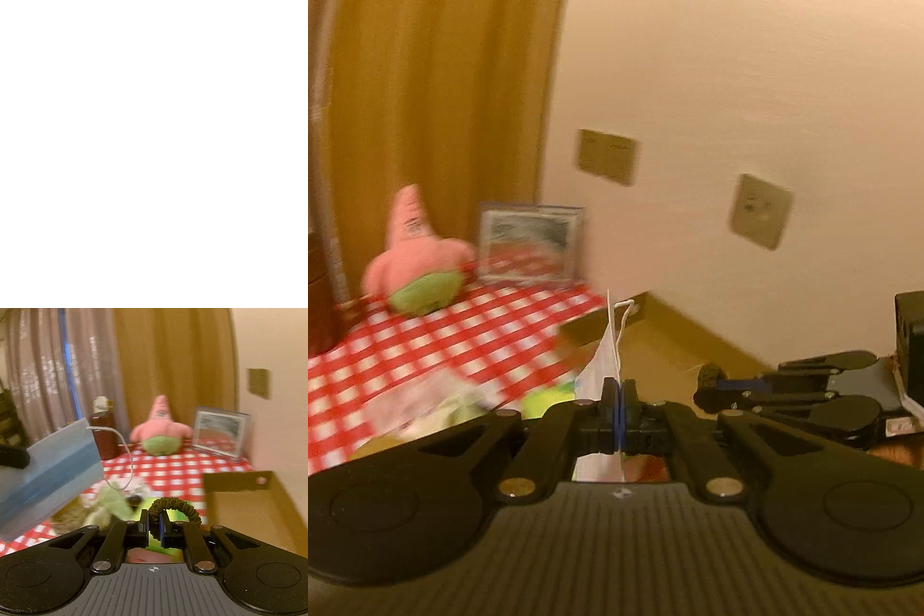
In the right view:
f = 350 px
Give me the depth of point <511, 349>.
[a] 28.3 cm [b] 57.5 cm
[b]
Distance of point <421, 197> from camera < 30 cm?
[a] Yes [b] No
[b]
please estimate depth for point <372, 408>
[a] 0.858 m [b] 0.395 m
[b]
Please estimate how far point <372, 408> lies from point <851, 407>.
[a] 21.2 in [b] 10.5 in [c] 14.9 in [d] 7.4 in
[a]
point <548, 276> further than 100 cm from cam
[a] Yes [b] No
[b]
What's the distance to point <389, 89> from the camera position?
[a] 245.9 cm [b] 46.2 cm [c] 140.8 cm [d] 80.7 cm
[b]
